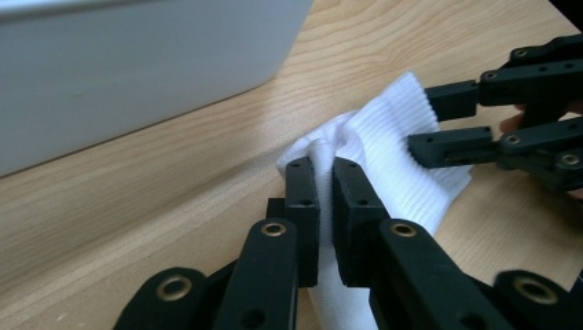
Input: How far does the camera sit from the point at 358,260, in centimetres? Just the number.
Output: 8.3
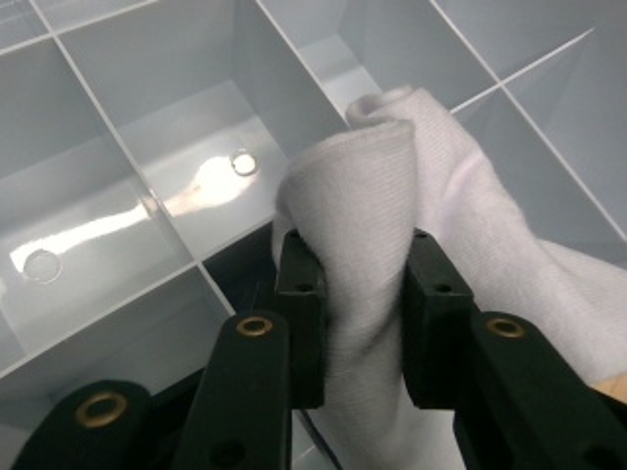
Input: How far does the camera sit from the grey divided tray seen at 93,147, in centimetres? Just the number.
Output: 25.2
